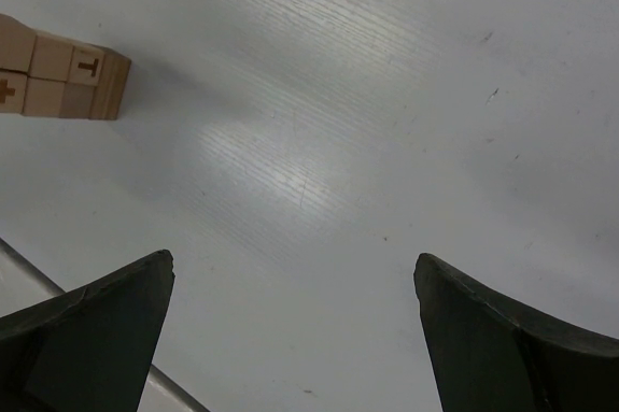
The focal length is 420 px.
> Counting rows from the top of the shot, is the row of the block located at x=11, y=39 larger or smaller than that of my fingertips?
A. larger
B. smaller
B
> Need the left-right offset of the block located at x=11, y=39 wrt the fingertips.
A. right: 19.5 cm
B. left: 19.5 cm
B
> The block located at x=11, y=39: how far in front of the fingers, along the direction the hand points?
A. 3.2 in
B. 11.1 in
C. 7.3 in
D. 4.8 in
C
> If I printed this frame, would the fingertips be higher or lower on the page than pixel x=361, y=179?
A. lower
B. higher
A
